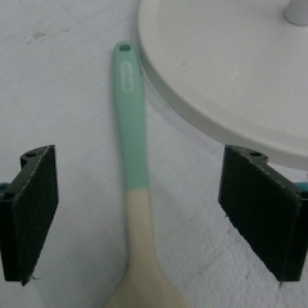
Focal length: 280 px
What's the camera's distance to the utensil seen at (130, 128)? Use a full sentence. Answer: The utensil seen at (130, 128) sits 15.6 cm from the camera.
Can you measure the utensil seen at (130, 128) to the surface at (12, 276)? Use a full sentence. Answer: A string stretched from the utensil seen at (130, 128) to the surface at (12, 276) would measure 10.4 cm.
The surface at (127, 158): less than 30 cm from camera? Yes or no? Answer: yes
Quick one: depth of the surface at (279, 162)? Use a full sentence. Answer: The photo places the surface at (279, 162) at a depth of 15.4 cm.
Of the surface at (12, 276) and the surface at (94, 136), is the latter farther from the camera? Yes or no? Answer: yes
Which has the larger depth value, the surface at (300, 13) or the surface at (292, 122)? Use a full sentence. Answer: Comparing how far the surface at (300, 13) and the surface at (292, 122) are from the camera, the farther is the surface at (300, 13).
